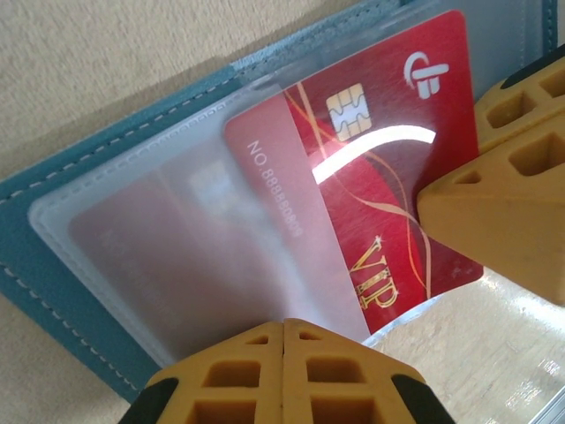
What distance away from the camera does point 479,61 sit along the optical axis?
9.8cm

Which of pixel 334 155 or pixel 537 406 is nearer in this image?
pixel 334 155

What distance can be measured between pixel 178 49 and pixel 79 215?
3.6 cm

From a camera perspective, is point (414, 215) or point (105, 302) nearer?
point (105, 302)

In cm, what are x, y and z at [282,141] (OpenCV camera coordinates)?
(0.1, -1.5, 7.4)

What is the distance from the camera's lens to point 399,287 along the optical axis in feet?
0.347

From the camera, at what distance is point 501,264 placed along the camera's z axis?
8.3 centimetres

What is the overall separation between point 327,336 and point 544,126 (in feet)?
0.227

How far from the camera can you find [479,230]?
0.268ft

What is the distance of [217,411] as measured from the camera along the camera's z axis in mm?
60

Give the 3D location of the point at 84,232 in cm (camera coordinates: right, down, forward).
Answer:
(-3.6, 0.4, 6.4)

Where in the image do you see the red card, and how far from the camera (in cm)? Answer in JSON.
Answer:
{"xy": [380, 203], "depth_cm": 9.0}

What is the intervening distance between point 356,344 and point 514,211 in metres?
0.044

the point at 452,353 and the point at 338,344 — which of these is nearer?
the point at 338,344

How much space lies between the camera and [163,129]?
2.64 inches

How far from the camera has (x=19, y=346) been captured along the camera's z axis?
7.1 cm

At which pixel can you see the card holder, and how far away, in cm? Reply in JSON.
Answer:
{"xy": [124, 142], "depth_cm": 6.5}

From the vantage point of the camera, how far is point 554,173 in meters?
0.068

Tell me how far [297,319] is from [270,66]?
0.203 ft
